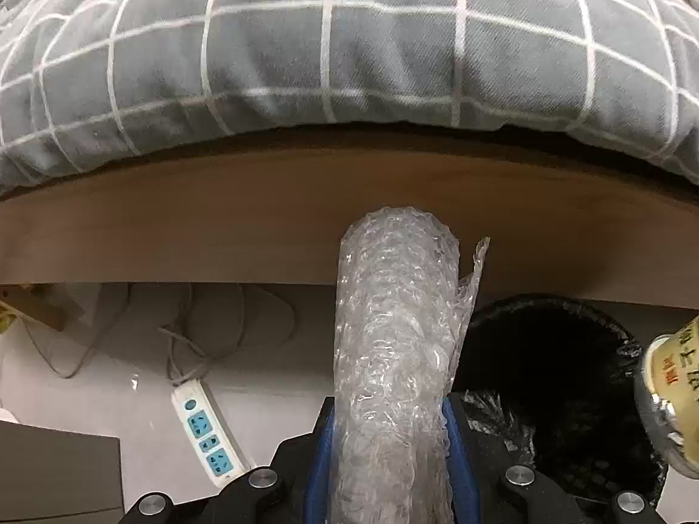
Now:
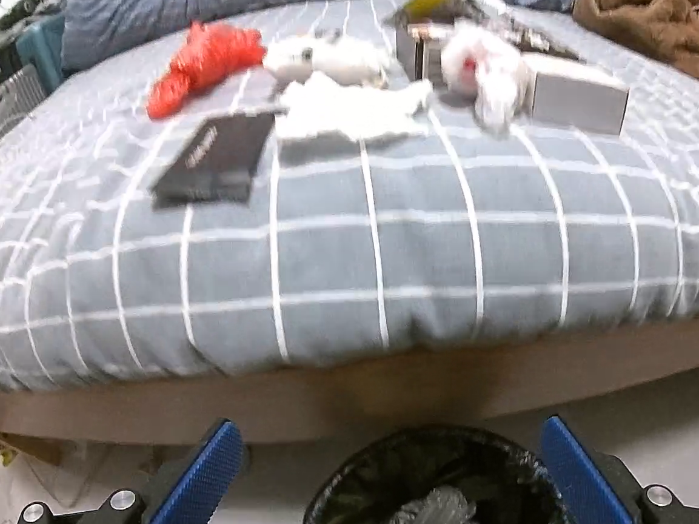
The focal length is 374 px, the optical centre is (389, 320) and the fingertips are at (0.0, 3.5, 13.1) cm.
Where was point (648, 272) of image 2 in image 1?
out of view
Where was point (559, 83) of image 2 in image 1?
out of view
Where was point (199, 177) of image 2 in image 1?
out of view
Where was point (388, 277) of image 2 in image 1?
[680, 77]
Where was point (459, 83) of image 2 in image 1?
out of view
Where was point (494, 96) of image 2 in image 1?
out of view
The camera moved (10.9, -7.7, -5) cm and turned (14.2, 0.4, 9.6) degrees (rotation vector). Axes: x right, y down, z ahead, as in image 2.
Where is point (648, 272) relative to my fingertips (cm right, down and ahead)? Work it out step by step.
In image 1: out of view, so can't triangulate
Depth by eye ≈ 18.0 cm
Right of the camera ≈ 15.3 cm
Down from the camera ≈ -2.8 cm
Offset = (right, down, depth) - fingertips = (15.3, -2.8, 18.0) - (0.0, 3.5, 13.1) = (15.3, -6.3, 4.9) cm
Would closing now pinch that exact spot? no
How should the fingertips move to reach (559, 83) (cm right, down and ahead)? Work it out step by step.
In image 1: out of view, so can't triangulate
Depth by eye ≈ 19.1 cm
Right of the camera ≈ 11.2 cm
Down from the camera ≈ -15.6 cm
Offset = (right, down, depth) - fingertips = (11.2, -15.6, 19.1) - (0.0, 3.5, 13.1) = (11.2, -19.1, 6.0) cm
Would closing now pinch that exact spot? no
